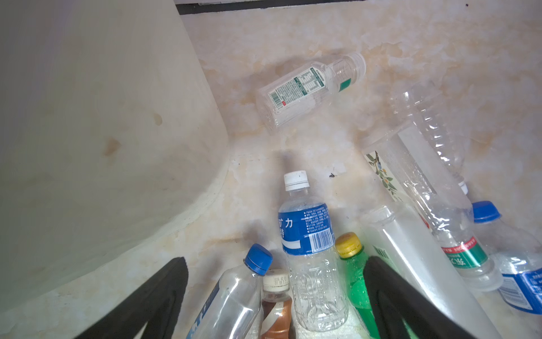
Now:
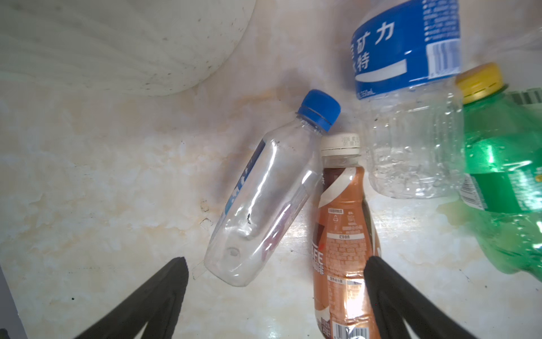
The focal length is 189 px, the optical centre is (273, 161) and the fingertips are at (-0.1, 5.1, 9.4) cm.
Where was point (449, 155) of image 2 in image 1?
[333, 299]
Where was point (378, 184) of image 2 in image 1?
[298, 316]
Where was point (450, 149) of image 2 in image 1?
[333, 295]
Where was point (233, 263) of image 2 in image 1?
out of view
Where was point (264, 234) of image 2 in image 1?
out of view
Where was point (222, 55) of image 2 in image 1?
[198, 213]
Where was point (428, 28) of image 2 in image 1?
[308, 226]
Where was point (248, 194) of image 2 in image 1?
[204, 331]
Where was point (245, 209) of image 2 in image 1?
out of view
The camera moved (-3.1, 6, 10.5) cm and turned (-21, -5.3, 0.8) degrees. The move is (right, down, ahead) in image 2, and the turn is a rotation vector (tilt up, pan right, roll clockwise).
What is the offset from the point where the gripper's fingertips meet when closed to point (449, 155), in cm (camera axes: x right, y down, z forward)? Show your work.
Same point in image 1: (333, 299)
Lens distortion: small
Without the rotation = (333, 299) rotated by (21, 5.3, -0.8) degrees = (342, 214)
Disparity in x = 342 - 449 = -107 px
Pixels from centre = 342 - 273 = 69 px
Depth = (focal length × move right - pixels from centre × move ahead) / disparity = (189 × (-3.1) - 69 × 10.5) / (-107) = (-585.9 - 724.5) / (-107) = -1310.4 / (-107) = 12.2 cm
Right of the camera = (x - centre x) × depth / focal length = (449 - 273) × 12.2 / 189 = 11.4 cm
Down from the camera = (y - centre y) × depth / focal length = (155 - 161) × 12.2 / 189 = -0.4 cm
From the fingertips = (right, down, depth) - fingertips = (11.4, -0.4, 12.2) - (-0.1, 5.1, 9.4) = (11.5, -5.5, 2.8) cm
Between the fingers? no
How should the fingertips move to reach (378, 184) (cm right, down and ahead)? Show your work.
Same point in image 1: (298, 316)
Lens distortion: small
Without the rotation = (298, 316) rotated by (21, 5.3, -0.8) degrees = (311, 225)
Disparity in x = 311 - 378 = -67 px
Pixels from centre = 311 - 273 = 38 px
Depth = (focal length × move right - pixels from centre × move ahead) / disparity = (189 × (-3.1) - 38 × 10.5) / (-67) = (-585.9 - 399) / (-67) = -984.9 / (-67) = 14.7 cm
Right of the camera ≈ 8.1 cm
Down from the camera ≈ 1.6 cm
From the fingertips = (right, down, depth) - fingertips = (8.1, 1.6, 14.7) - (-0.1, 5.1, 9.4) = (8.2, -3.5, 5.3) cm
Between the fingers? no
